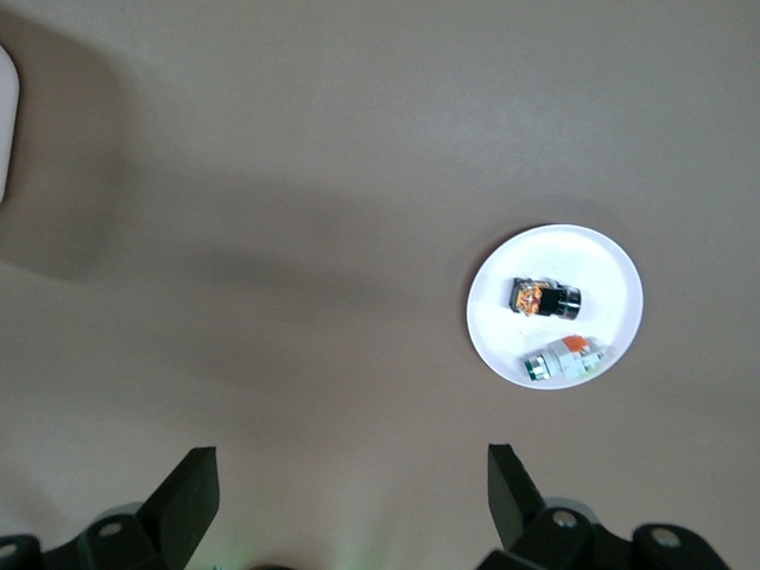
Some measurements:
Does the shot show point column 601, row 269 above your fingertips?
yes

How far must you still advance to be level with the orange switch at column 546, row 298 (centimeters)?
31.0 cm

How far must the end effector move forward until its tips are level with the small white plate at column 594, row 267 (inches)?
12.9 in

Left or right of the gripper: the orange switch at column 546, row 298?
right

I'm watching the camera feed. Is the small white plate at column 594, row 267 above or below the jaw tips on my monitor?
above

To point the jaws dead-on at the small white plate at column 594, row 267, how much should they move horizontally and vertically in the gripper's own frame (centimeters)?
23.9 cm right, 4.2 cm up

